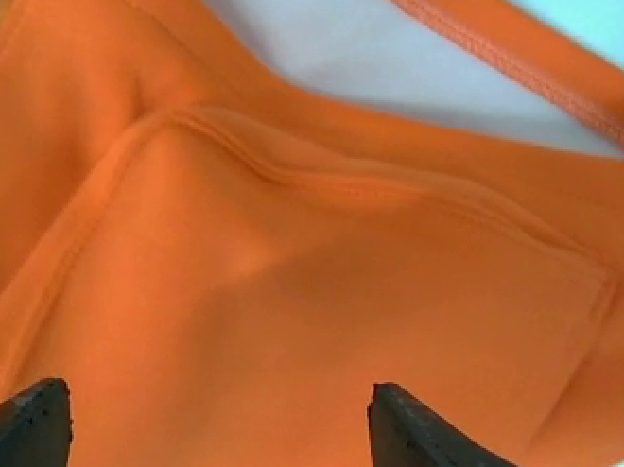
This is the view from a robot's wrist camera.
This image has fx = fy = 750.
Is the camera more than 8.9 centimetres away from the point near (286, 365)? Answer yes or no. yes
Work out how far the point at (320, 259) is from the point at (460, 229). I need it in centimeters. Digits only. 4.3
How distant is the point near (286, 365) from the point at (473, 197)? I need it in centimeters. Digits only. 7.4
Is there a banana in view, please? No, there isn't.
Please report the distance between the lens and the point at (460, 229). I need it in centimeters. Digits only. 22.4
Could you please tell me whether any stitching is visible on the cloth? Yes, stitched seams are visible on the cloth.
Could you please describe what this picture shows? It shows a close-up of orange fabric with stitched seams lying on a pale surface, with two dark gripper tips at the bottom edge.
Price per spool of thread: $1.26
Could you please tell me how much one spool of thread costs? One spool of thread costs $1.26.
